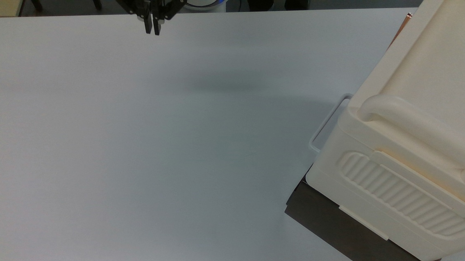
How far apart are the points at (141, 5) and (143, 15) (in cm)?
2.6
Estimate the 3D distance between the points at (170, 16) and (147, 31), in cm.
6.4
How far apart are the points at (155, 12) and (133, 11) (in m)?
0.037
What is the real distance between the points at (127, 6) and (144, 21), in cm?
4.2
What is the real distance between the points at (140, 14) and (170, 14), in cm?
5.3
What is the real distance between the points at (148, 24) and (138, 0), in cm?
6.4
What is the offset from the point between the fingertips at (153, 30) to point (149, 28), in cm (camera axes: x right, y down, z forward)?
-0.5, -0.2, -0.8
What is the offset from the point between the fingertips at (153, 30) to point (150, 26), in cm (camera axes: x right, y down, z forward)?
-0.4, -0.4, -0.9
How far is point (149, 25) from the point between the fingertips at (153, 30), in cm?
1.2
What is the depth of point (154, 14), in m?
0.614
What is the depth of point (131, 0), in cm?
61.8
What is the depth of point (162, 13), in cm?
61.8
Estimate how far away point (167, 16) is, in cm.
61.5
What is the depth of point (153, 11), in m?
0.608
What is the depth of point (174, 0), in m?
0.585
